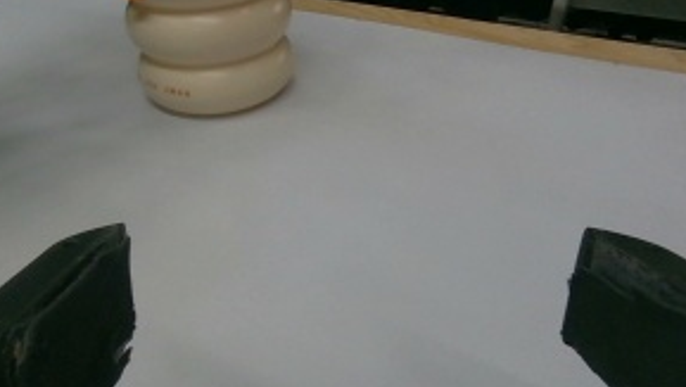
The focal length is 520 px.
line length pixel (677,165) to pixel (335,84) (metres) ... 0.200
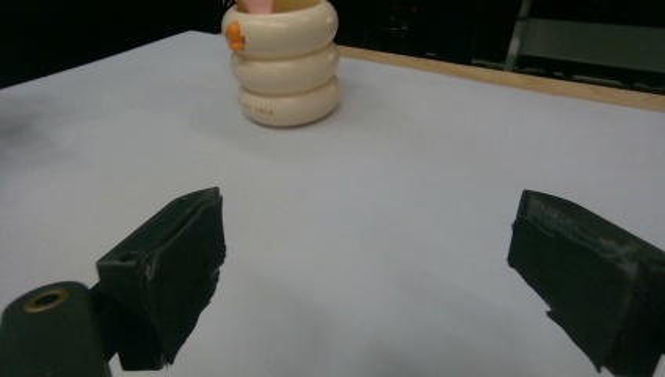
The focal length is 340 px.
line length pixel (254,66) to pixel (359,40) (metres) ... 1.435
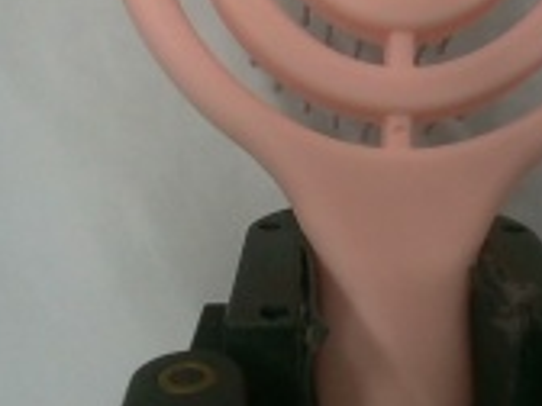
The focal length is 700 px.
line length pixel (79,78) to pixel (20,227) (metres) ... 0.030
